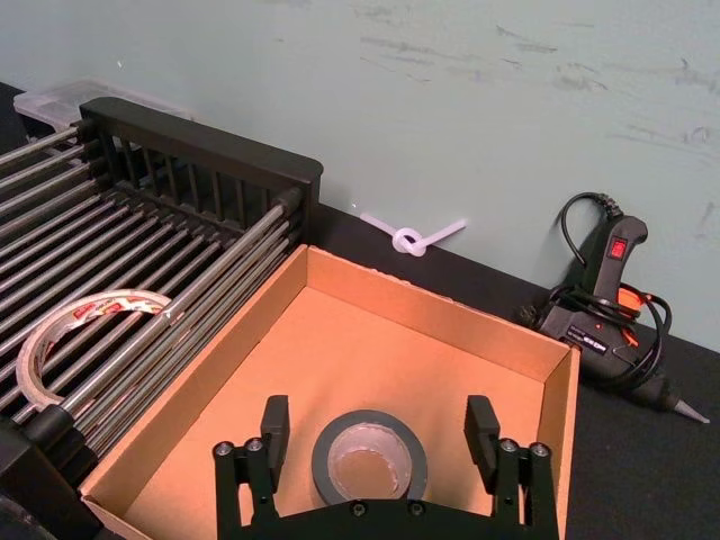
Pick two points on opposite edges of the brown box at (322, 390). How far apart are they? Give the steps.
Real size ≈ 22.8 cm
Edges: (162, 395), (576, 384)
Apparent size = √((576 − 162)² + (395 − 384)²) = 414 px
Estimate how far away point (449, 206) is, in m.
0.372
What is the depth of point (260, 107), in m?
0.407
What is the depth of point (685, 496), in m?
0.253
